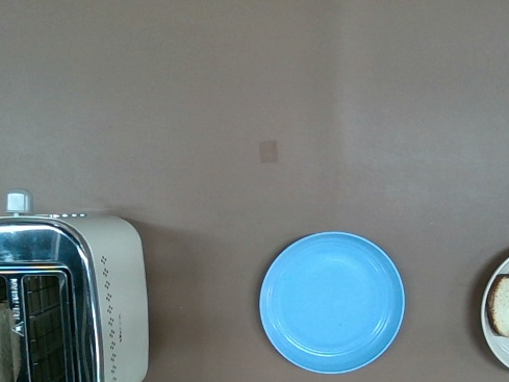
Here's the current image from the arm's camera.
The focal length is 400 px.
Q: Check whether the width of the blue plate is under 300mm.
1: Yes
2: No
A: 1
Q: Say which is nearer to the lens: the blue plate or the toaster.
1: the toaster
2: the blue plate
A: 1
